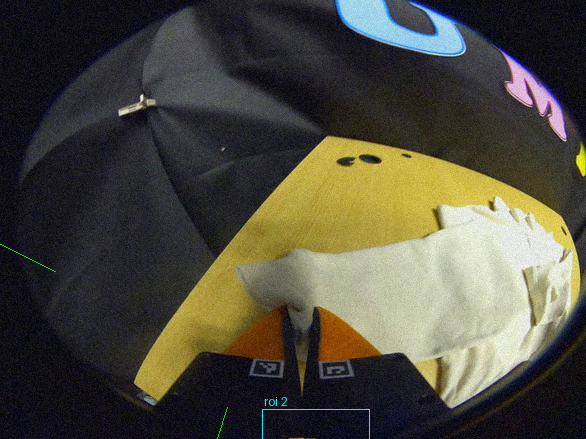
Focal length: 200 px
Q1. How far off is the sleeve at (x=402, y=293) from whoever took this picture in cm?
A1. 15.9 cm

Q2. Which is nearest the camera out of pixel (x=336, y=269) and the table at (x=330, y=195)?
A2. pixel (x=336, y=269)

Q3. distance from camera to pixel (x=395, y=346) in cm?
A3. 11.6 cm

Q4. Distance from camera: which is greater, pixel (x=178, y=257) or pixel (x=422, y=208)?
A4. pixel (x=178, y=257)

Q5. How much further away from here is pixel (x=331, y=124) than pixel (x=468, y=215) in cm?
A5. 24.1 cm

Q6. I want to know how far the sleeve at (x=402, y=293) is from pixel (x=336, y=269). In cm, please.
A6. 7.4 cm

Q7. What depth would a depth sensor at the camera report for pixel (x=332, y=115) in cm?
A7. 44.4 cm

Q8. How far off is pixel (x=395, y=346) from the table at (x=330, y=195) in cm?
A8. 25.3 cm

